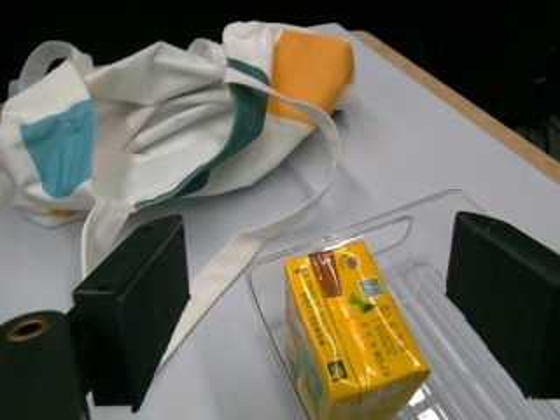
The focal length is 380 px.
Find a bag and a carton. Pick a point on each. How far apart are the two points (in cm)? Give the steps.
Bag: pixel (130, 135), depth ≈ 40.0 cm
Carton: pixel (359, 368), depth ≈ 14.0 cm
Difference in the image plane ≈ 23.6 cm
Depth difference = 40.0 - 14.0 = 26.0 cm
Straight-line distance = √(difference in the image plane² + depth difference²) = √(23.6² + 26.0²) = 35.1 cm
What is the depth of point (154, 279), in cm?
7.7
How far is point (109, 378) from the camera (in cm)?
6.8
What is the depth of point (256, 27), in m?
0.412
